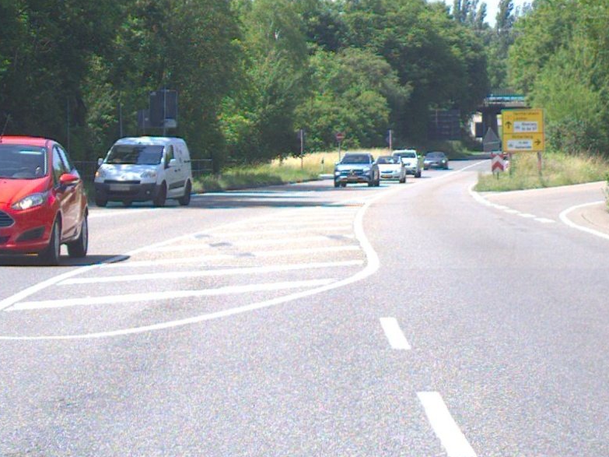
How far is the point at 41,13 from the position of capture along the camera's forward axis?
77.2m

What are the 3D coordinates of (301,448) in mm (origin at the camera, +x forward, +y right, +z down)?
(12433, -13, 1016)

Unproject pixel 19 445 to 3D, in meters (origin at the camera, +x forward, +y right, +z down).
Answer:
(12.56, -1.35, 1.02)

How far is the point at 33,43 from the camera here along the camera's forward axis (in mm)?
77108

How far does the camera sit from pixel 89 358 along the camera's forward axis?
676 inches

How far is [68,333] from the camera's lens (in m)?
19.1

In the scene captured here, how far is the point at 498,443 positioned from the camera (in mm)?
12712

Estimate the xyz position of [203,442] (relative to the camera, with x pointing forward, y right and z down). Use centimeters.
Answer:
(1266, -48, 101)

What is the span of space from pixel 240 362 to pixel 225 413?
9.84 ft

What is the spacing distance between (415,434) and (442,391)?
2.06 meters

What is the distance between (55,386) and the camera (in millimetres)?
15393

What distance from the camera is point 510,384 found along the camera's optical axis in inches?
618

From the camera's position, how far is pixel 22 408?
14076 millimetres

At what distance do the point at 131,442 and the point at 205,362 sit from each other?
173 inches

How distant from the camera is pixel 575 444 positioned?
12.8 meters
